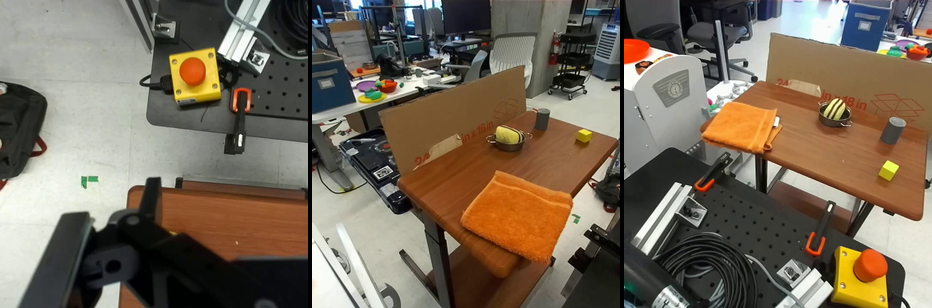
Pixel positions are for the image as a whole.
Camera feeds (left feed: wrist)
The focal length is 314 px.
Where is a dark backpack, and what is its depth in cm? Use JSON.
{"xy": [6, 128], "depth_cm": 121.5}
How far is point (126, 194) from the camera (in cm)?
132.5
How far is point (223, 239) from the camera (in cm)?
53.6
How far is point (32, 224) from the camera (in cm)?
135.2
